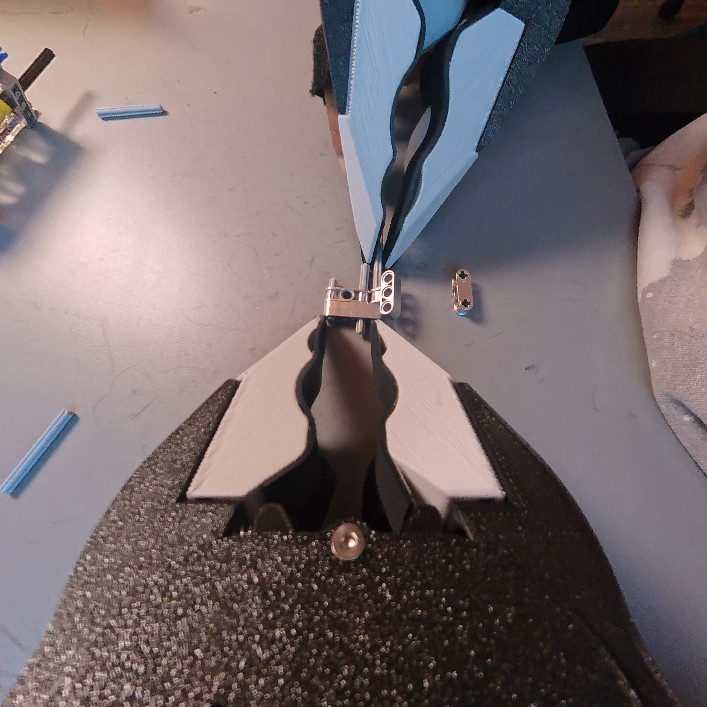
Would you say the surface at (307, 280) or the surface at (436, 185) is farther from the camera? the surface at (307, 280)
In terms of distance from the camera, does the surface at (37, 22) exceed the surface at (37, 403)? yes
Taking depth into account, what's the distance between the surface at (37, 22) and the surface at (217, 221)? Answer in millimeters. 219 mm
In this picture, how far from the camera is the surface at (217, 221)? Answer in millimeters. 172 mm
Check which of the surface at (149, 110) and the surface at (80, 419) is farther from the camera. the surface at (149, 110)
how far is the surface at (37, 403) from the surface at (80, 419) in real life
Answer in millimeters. 23 mm
